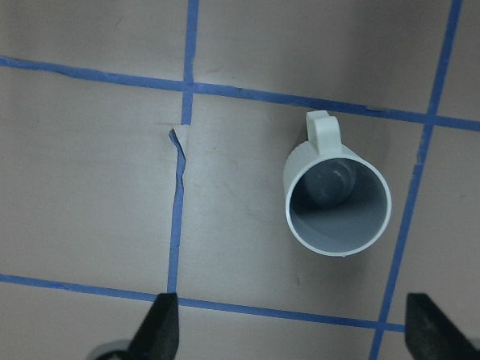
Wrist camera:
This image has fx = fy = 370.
How far left/right must the TCP travel to sit in line with the cup @ (x=337, y=207)?
Answer: Right by 0.065 meters
How far in front of the tool tip does the cup @ (x=337, y=207) sit along the gripper's pointing direction, ignoring sideways offset?
Answer: 0.222 meters
